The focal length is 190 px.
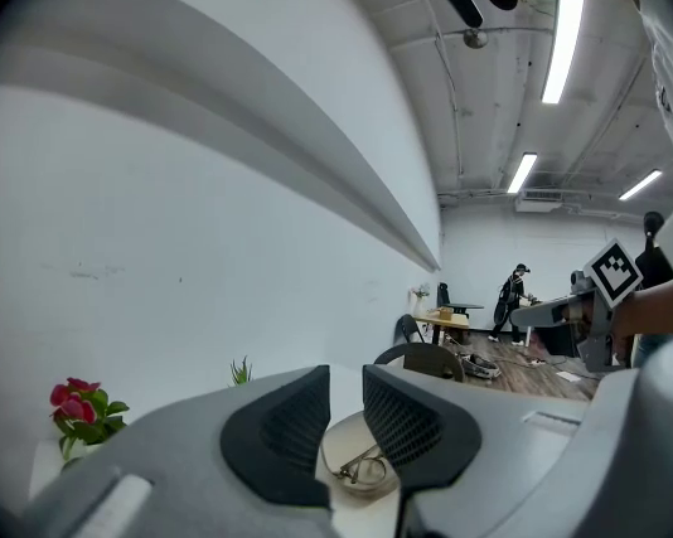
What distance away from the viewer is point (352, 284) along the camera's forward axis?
874mm

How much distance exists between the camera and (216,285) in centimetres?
37.7

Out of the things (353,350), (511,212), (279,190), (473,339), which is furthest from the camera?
(511,212)

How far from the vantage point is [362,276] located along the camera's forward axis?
37.96 inches

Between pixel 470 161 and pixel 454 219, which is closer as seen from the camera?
pixel 470 161

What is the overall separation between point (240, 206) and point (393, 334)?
4.869 ft

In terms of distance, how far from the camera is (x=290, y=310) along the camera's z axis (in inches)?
22.19

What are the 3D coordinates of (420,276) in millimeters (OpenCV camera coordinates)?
(1169, 103, 2499)

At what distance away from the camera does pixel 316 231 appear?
65.8 cm

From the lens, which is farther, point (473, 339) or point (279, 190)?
point (473, 339)

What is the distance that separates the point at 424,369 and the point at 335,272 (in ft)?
3.072

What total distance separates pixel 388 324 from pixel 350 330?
0.610 m

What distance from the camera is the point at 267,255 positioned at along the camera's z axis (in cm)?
49.2

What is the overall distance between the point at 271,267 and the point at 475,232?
5.238m

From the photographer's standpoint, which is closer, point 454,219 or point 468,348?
point 468,348

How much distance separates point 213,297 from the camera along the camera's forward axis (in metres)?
0.372

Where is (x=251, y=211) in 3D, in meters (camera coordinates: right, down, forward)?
(-0.213, -0.145, 0.445)

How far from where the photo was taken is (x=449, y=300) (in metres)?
4.153

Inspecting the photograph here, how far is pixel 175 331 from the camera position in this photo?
11.86 inches

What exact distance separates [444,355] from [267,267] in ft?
3.826

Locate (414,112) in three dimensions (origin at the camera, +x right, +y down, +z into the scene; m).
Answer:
(0.856, -1.785, 1.699)

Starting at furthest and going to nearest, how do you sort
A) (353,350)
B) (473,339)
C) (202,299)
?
(473,339) → (353,350) → (202,299)

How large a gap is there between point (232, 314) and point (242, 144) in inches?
16.41
